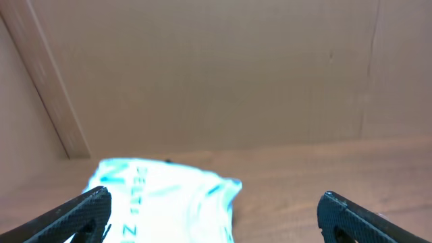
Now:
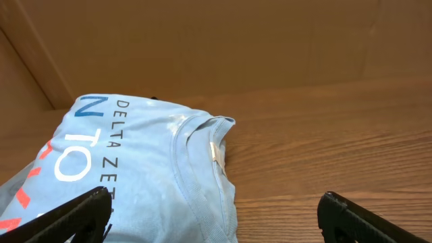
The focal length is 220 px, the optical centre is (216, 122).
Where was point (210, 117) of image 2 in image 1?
[219, 180]
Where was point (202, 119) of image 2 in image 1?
[212, 184]
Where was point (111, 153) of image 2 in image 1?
[130, 220]
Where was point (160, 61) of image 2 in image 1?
[172, 118]
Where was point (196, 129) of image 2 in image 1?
[207, 195]
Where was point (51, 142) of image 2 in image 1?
hidden
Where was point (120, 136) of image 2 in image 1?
[139, 202]
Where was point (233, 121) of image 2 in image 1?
[239, 184]
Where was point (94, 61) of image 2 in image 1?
[112, 117]
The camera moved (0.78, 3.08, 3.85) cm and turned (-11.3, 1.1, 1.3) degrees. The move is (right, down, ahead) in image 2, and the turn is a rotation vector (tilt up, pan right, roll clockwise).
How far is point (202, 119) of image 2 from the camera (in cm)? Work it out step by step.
Match in image 1: (212, 184)
Lens distortion: small
Without the rotation = (212, 184) rotated by (11.3, -1.1, -1.3) degrees = (209, 139)
Disparity in y = 139 - 119 = 20 px
Pixels from centre = 139 - 122 = 17 px
Depth = (focal length * move down - pixels from centre * move ahead) / disparity = (220 * 3.08 - 17 * 3.85) / 20 = (677.6 - 65.45) / 20 = 612.15 / 20 = 30.6 cm
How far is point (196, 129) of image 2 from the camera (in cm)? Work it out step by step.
Match in image 1: (207, 195)
Lens distortion: small
Without the rotation = (207, 195) rotated by (11.3, -1.1, -1.3) degrees = (204, 149)
Disparity in y = 149 - 129 = 20 px
Pixels from centre = 149 - 122 = 27 px
Depth = (focal length * move down - pixels from centre * move ahead) / disparity = (220 * 3.08 - 27 * 3.85) / 20 = (677.6 - 103.95) / 20 = 573.65 / 20 = 28.7 cm
